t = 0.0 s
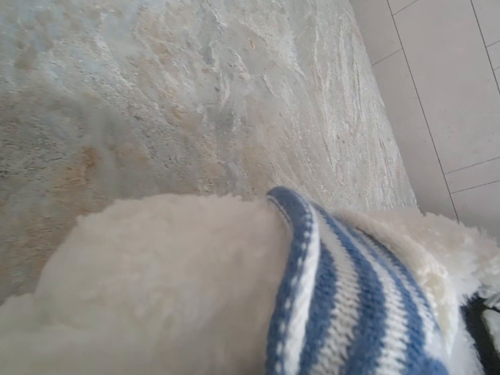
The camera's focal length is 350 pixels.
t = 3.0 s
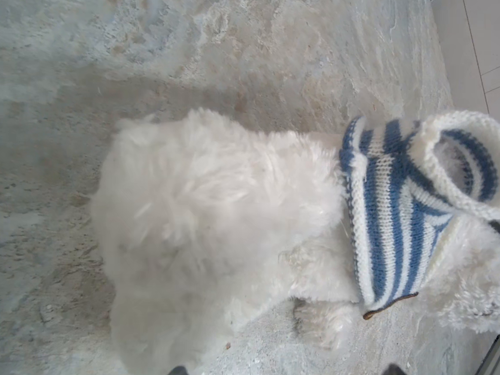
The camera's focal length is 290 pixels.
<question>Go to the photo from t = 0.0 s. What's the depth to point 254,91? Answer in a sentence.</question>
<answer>That's 352 mm.</answer>
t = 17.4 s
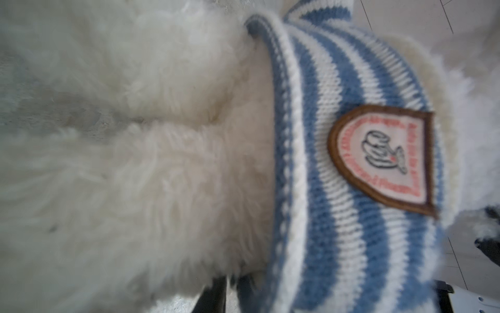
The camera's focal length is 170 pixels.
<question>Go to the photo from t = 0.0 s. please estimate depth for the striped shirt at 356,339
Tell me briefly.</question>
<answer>Roughly 80 mm from the viewpoint.</answer>
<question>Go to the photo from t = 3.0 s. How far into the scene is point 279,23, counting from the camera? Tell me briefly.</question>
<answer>Roughly 297 mm from the viewpoint.</answer>
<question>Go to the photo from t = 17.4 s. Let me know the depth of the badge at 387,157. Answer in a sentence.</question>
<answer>Its depth is about 65 mm.</answer>
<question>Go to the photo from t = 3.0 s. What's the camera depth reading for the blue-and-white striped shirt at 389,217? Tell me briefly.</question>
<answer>Roughly 139 mm from the viewpoint.</answer>
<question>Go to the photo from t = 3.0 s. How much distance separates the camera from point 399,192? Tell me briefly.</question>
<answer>135 mm from the camera.</answer>
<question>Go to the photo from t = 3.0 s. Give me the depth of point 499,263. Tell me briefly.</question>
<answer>Roughly 185 mm.</answer>
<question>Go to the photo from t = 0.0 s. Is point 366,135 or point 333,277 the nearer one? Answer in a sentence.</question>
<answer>It looks like point 333,277 is nearer.</answer>
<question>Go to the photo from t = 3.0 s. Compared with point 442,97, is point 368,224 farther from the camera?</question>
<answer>no</answer>
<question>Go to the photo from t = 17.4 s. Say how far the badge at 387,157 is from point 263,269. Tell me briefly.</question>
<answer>Roughly 61 mm in a straight line.</answer>
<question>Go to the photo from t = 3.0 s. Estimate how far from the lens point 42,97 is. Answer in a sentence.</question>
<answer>It's 170 mm away.</answer>
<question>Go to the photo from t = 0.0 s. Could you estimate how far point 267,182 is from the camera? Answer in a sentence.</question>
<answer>Point 267,182 sits about 330 mm away.</answer>
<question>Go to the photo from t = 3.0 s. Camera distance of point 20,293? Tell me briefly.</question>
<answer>Around 144 mm.</answer>
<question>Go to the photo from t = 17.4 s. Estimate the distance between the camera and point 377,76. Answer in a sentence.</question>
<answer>It's 68 mm away.</answer>
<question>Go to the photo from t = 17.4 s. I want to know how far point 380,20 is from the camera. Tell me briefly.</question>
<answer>Depth: 516 mm.</answer>
